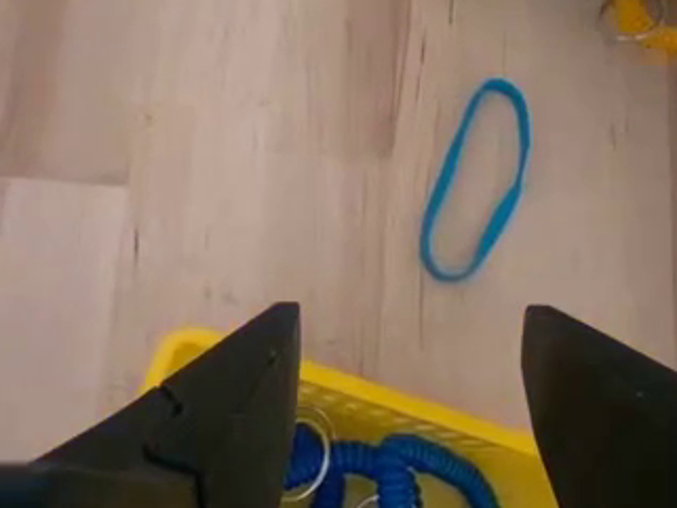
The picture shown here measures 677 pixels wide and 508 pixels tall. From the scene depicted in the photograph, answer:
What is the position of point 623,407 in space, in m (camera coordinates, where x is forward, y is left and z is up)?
(0.073, -0.031, -0.017)

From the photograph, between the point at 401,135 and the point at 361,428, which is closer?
the point at 361,428

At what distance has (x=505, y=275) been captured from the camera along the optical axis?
0.249 m

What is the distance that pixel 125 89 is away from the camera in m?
0.246

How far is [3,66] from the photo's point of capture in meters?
0.244

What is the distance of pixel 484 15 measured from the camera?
263mm

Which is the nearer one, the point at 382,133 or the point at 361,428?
the point at 361,428

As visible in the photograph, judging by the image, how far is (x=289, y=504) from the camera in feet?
0.722

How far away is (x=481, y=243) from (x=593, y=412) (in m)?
0.172

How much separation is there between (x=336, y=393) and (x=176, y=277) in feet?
0.272

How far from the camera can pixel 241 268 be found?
0.241 metres

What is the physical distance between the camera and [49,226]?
0.779ft

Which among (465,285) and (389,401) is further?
(465,285)

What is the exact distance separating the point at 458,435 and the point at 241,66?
0.496 feet

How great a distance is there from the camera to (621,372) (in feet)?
0.259

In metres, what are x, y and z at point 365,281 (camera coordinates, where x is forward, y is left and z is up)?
(0.244, -0.010, -0.009)

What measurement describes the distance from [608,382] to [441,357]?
0.548 ft
